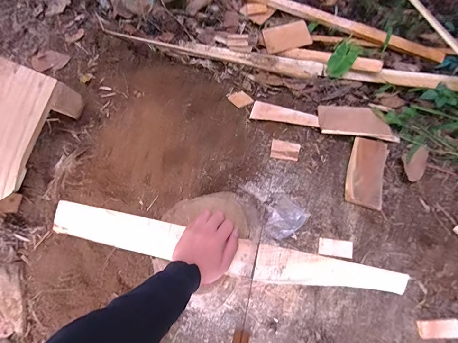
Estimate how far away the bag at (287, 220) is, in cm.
65.9
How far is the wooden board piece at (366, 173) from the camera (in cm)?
71.5
